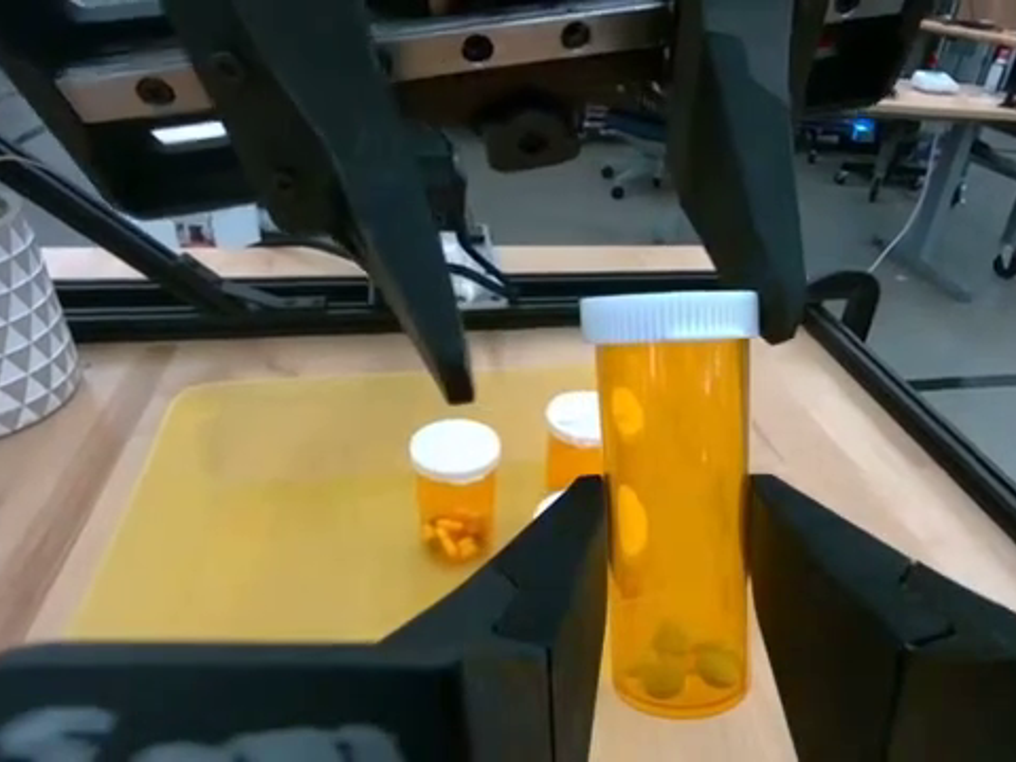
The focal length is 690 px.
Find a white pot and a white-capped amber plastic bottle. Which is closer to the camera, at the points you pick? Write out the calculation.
White pot: pixel (3, 377), depth ≈ 40.1 cm
White-capped amber plastic bottle: pixel (672, 337), depth ≈ 9.4 cm
Comparison: 9.4 < 40.1
Closer to the camera: white-capped amber plastic bottle
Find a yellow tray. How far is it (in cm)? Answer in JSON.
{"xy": [267, 553], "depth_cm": 36.2}
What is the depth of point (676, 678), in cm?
9.9
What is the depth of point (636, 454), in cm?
9.8
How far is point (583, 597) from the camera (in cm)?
7.4
